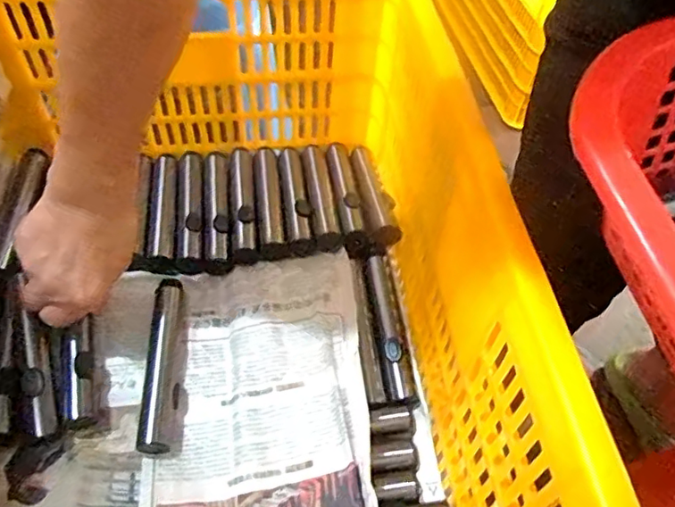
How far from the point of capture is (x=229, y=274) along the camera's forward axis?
0.55 metres

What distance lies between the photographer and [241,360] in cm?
50.4

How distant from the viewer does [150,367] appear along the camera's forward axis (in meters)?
0.48

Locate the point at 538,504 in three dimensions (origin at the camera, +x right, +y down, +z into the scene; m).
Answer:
(0.103, 0.128, 0.298)

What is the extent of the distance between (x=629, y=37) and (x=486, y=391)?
219 millimetres

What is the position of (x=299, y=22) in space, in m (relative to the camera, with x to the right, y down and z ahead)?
(-0.035, -0.214, 0.542)

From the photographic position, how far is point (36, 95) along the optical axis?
57.4 cm

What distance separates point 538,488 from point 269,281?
31.1cm

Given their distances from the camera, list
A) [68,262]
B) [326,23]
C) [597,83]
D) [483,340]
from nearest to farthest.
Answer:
[597,83]
[483,340]
[68,262]
[326,23]

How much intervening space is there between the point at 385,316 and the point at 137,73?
0.30 m

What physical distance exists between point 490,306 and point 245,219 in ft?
0.97

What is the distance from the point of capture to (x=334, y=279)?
0.55 m

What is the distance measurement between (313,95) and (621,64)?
42.3 centimetres

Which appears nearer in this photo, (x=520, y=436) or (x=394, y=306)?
(x=520, y=436)

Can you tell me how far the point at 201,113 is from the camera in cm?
60.1

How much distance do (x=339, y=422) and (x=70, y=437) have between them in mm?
211

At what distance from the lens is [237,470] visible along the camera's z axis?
0.45 m

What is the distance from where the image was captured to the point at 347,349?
50.0cm

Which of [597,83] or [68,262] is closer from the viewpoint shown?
[597,83]

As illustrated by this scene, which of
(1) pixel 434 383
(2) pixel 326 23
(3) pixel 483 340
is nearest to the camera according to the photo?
(3) pixel 483 340

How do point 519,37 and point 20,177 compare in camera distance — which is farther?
point 519,37

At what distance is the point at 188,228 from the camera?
566mm

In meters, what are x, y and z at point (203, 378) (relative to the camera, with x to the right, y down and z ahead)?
(-0.115, 0.107, 0.499)
